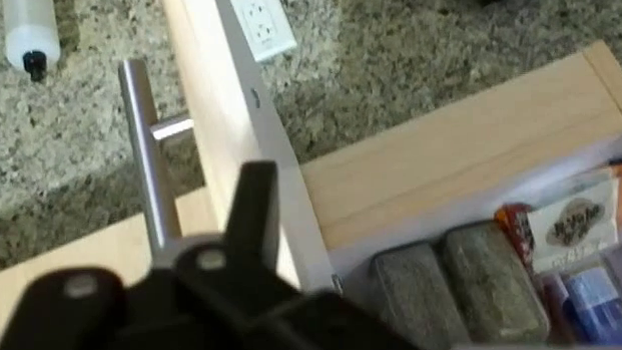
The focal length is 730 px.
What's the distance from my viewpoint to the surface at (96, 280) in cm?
The depth is 11.2 cm.

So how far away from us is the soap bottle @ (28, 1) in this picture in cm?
Close to 94.7 cm.

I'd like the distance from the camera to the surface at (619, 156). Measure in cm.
Maybe 47.6 cm.

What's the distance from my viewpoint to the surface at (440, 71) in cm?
The depth is 85.0 cm.

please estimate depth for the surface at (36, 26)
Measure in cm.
Estimated at 92.7 cm.

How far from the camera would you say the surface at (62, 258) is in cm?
Estimated at 50.2 cm.

